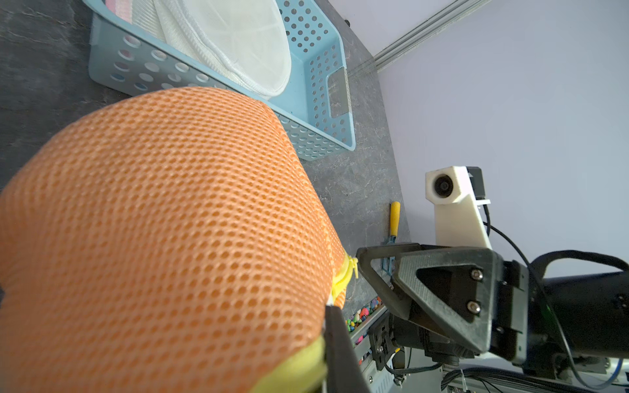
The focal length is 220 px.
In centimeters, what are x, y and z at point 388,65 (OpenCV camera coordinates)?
(26.4, -44.6, 82.0)

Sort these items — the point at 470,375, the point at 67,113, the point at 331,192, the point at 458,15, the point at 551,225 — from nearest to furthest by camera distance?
the point at 67,113 < the point at 331,192 < the point at 551,225 < the point at 470,375 < the point at 458,15

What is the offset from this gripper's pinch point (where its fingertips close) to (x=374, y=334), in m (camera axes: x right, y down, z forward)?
(0.104, 0.191, 0.309)

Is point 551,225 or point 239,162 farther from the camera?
point 551,225

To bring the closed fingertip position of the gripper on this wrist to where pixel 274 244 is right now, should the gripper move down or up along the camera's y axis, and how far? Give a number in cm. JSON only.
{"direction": "up", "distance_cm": 3.5}

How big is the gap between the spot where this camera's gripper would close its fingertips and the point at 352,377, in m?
0.036

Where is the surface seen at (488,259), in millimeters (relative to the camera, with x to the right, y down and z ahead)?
(113, 41, 145)

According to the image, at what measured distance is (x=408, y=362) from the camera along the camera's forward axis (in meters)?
0.507

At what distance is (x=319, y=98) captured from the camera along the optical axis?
388 millimetres

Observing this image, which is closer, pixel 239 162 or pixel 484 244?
pixel 239 162

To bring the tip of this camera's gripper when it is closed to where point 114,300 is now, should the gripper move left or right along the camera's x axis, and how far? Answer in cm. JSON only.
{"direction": "left", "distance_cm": 5.5}

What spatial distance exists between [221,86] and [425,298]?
0.703 ft

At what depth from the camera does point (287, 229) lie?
0.082 m

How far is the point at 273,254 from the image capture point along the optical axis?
0.234ft

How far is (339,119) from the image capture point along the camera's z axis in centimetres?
35.6

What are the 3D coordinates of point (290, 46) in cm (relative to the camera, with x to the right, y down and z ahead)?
(-4.8, -24.4, 39.0)

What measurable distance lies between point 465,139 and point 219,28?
690 mm

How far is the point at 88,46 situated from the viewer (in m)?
0.182

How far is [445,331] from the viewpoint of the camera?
0.454ft

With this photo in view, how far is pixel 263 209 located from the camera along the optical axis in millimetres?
77

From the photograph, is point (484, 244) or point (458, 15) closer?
point (484, 244)

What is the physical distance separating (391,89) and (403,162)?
0.845 ft

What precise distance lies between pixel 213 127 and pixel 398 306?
6.88 inches

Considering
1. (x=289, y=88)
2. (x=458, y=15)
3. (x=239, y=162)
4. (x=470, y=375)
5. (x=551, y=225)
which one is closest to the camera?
(x=239, y=162)

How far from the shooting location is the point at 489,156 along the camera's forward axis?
624 millimetres

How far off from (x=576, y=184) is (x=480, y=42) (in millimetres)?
438

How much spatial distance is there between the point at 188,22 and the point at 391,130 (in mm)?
713
